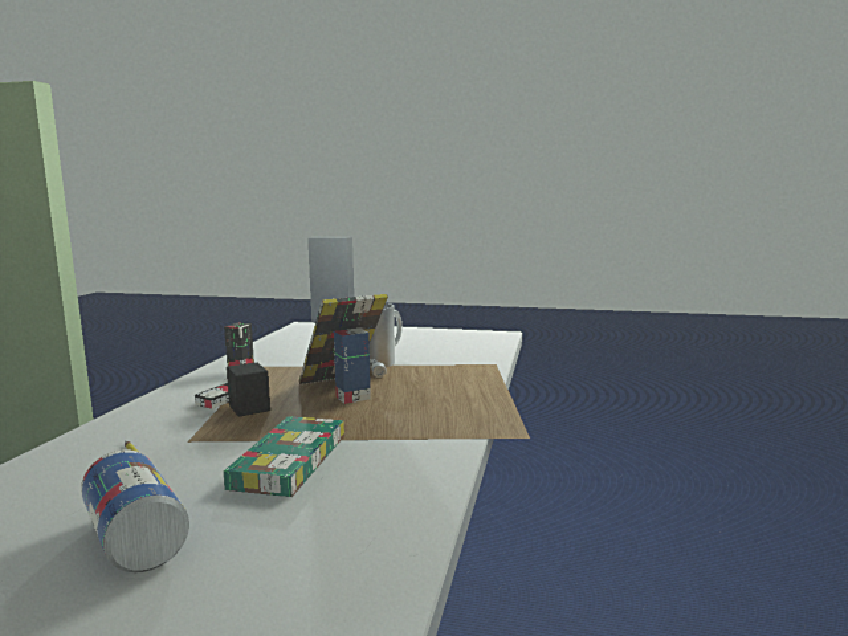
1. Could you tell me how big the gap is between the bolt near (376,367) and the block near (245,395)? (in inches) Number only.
7.5
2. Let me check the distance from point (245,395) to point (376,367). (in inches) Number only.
9.4
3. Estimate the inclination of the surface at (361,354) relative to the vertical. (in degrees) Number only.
0
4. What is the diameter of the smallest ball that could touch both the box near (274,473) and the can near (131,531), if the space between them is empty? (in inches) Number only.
2.5
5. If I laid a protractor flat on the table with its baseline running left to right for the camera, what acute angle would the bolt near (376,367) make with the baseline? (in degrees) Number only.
73
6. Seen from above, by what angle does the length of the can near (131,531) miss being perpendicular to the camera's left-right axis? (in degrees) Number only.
37
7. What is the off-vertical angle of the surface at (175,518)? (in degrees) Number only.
1
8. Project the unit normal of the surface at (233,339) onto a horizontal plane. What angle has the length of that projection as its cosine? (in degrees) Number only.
0
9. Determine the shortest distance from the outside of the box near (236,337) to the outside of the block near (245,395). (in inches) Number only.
5.1
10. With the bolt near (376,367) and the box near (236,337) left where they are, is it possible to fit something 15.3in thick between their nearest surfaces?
No.
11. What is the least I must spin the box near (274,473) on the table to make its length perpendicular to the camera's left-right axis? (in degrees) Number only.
12
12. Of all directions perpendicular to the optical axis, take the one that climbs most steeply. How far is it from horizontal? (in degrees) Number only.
78
